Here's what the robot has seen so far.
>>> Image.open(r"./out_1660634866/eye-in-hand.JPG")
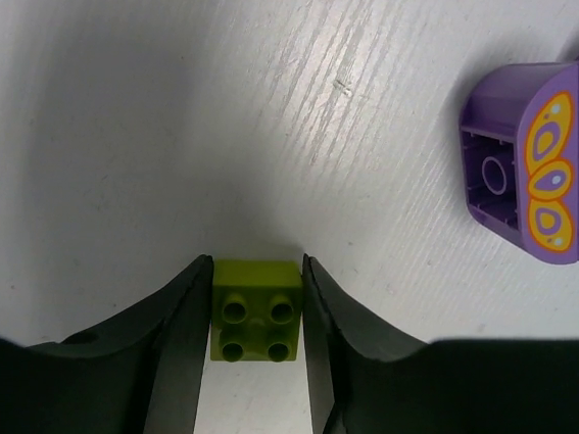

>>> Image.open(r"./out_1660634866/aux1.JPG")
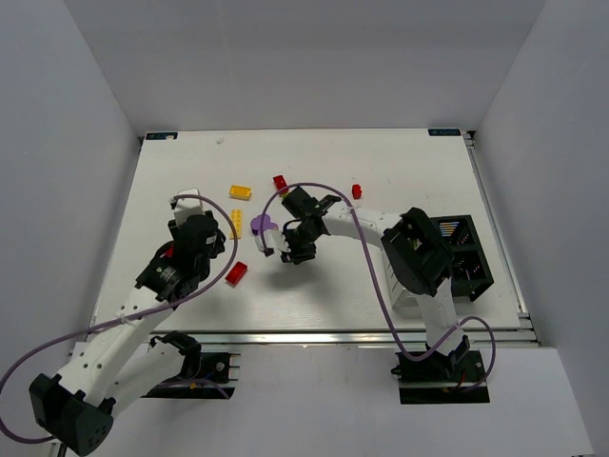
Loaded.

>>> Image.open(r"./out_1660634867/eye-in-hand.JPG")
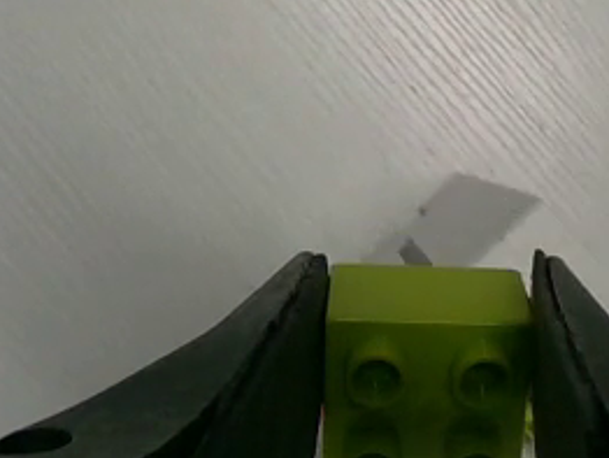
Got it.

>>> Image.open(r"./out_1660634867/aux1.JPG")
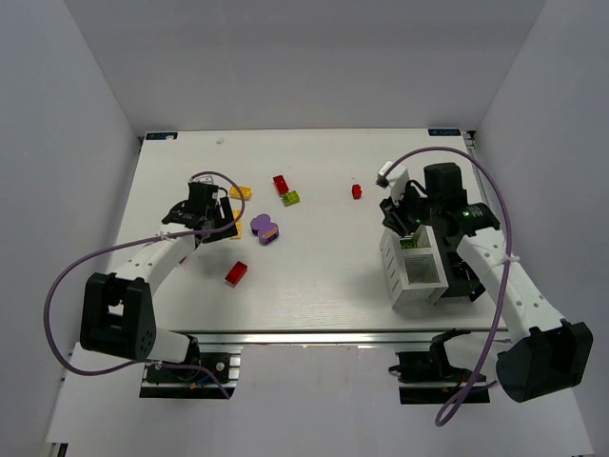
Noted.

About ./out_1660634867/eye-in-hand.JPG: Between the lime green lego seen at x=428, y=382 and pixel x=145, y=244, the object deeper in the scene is pixel x=145, y=244.
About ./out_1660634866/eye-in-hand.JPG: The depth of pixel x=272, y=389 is one hundred seventy-four millimetres.
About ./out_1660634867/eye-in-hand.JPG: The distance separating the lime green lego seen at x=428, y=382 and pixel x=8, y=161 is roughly two hundred forty millimetres.
